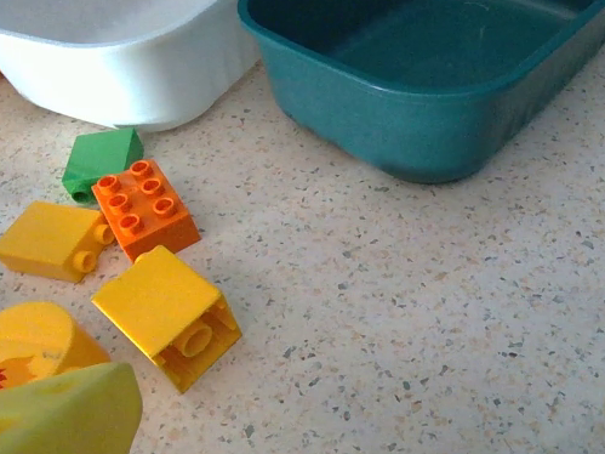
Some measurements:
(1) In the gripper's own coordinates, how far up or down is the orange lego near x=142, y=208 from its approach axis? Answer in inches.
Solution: Down: 0.9 inches.
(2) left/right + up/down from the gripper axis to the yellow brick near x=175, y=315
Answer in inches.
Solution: Left: 2.7 inches / down: 1.3 inches.
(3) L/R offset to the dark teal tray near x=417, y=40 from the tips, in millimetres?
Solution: Right: 35 millimetres.
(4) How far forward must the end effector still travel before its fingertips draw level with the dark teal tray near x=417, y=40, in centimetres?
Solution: 28.7 centimetres.
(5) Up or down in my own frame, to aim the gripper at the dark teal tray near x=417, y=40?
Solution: Up.
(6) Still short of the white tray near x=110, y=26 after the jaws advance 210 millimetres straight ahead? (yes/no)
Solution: Yes.
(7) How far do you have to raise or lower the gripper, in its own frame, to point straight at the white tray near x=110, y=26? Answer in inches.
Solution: Up: 1.5 inches.
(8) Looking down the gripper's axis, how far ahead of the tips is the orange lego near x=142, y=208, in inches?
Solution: 5.0 inches.
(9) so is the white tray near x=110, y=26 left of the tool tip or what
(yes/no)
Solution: Yes.
